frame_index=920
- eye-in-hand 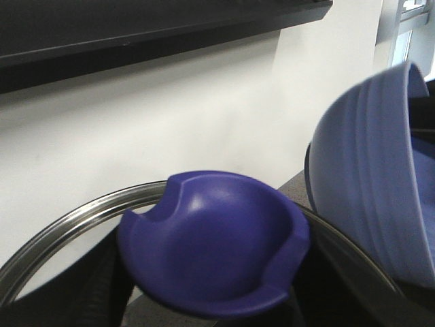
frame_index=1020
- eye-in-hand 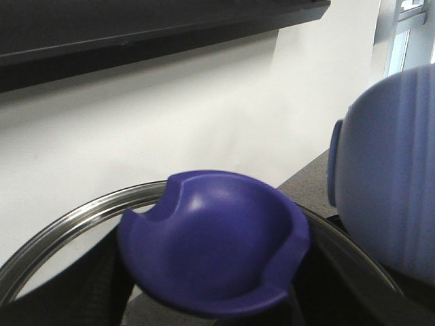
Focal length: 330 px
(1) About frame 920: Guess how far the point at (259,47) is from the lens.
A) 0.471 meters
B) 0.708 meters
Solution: A) 0.471 meters
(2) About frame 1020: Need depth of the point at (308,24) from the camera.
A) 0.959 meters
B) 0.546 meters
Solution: B) 0.546 meters
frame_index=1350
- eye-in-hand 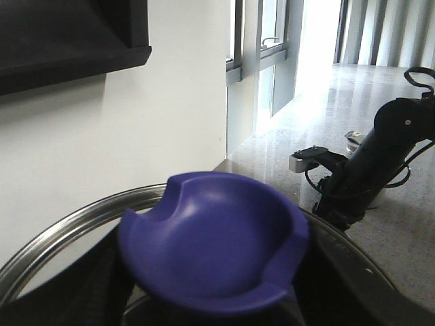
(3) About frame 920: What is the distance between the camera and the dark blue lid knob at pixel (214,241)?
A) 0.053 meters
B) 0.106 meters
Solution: B) 0.106 meters
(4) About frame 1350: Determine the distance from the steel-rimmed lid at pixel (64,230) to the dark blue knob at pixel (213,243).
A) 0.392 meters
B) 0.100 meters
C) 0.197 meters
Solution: B) 0.100 meters
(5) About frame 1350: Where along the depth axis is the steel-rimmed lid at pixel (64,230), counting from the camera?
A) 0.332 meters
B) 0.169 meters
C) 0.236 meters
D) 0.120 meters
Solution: B) 0.169 meters
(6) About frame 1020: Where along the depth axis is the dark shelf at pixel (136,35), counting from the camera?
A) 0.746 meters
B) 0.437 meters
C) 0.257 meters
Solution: C) 0.257 meters
